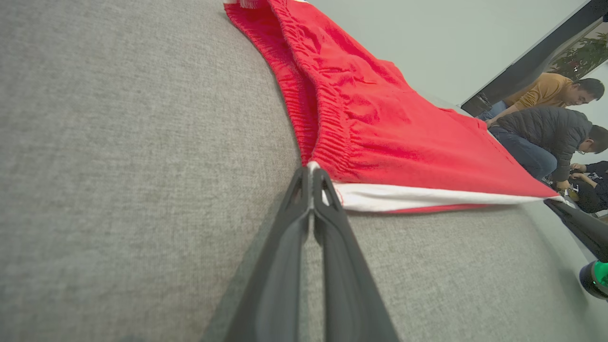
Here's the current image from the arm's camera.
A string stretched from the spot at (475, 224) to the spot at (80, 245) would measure 25.3 cm.
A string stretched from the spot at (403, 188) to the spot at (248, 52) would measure 14.2 cm.
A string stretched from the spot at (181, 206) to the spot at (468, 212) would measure 22.5 cm.
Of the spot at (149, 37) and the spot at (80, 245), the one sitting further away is the spot at (149, 37).
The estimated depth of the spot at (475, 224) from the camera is 19.6 cm.
